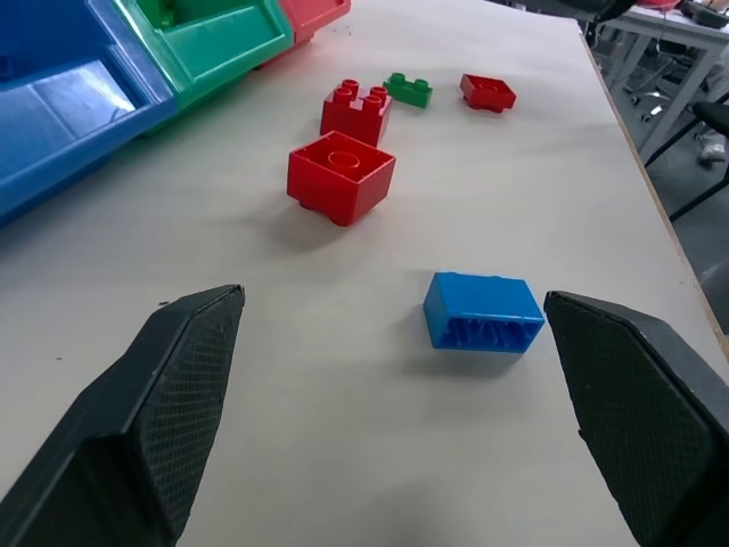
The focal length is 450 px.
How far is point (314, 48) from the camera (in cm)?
34.9
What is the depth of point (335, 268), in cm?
16.7
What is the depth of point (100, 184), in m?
0.18
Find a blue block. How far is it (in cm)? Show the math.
Location: (474, 312)
Opposite edges: (481, 349), (486, 277)
Span in pixels = √((486 − 481)² + (349 − 277)²) = 72 px
Actual span ≈ 2.4 cm
Depth = focal length × actual span / span in pixels = 450 × 2.4 / 72 = 15.0 cm
